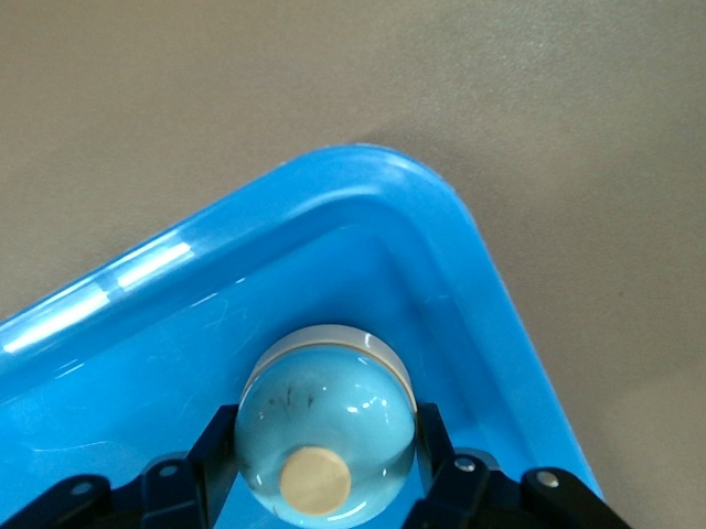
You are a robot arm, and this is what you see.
### For the log: distance between the spot at pixel (292, 449) and the tray wall at (331, 211)? A rough figure will do. Reply in plain English.
Approximately 68 mm.

### How far from the camera would you say the tray wall at (331, 211) is? A rough figure will do. Reply in plain English.
It's roughly 124 mm from the lens.

### How much more distant from the viewpoint is the spot at pixel (438, 28) than the spot at pixel (265, 211)? A rough figure will do. Reply in plain English.
by 21 mm

### So how far is the light blue bell at (324, 432) from the spot at pixel (438, 28)? A rough figure will do. Reply in plain English.
I'd say 130 mm.

